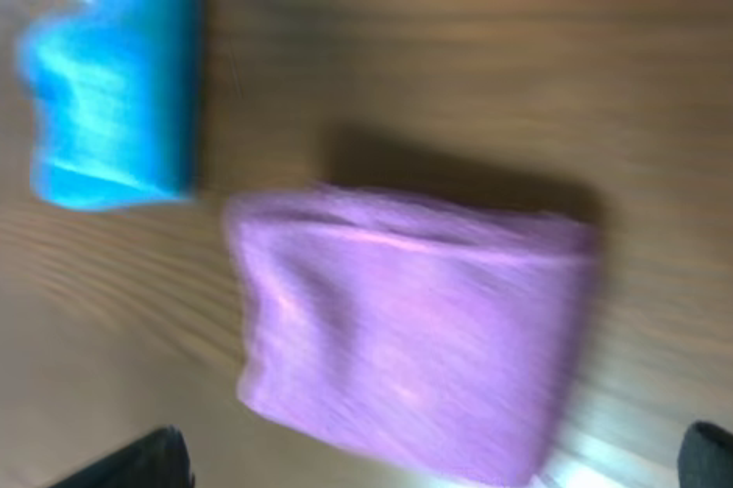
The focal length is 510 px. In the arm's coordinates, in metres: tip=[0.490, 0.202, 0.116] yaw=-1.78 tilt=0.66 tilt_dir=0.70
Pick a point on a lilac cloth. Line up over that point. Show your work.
Lilac cloth: pixel (417, 311)
Where the gripper would land: (587, 356)
Error right in the image ≈ -0.056 m
Error up in the image ≈ 0.018 m
Image right, in the arm's axes = (cos(yaw), sin(yaw)) = (cos(-1.78), sin(-1.78)) = (-0.208, -0.978)
Image up, in the arm's axes = (-sin(yaw), cos(yaw)) = (0.978, -0.208)
Move = error right * image right + error up * image up = -0.056 * (-0.208, -0.978) + 0.018 * (0.978, -0.208) = (0.029, 0.051) m
Goal = tip + move = (0.490, 0.202) + (0.029, 0.051) = (0.519, 0.253) m
Length of the move = sqrt(0.029^2 + 0.051^2) = 0.059 m
Already lined up (within 0.02 m)? 0.059 >= 0.02, so no
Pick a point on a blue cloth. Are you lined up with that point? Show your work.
Blue cloth: pixel (108, 55)
Where the gripper would land: (587, 356)
Error right in the image ≈ -0.292 m
Error up in the image ≈ 0.166 m
Image right, in the arm's axes = (cos(yaw), sin(yaw)) = (cos(-1.78), sin(-1.78)) = (-0.208, -0.978)
Image up, in the arm's axes = (-sin(yaw), cos(yaw)) = (0.978, -0.208)
Move = error right * image right + error up * image up = -0.292 * (-0.208, -0.978) + 0.166 * (0.978, -0.208) = (0.223, 0.251) m
Goal = tip + move = (0.490, 0.202) + (0.223, 0.251) = (0.713, 0.453) m
Length of the move = sqrt(0.223^2 + 0.251^2) = 0.336 m
Lined up (within 0.02 m)? 0.336 >= 0.02, so no
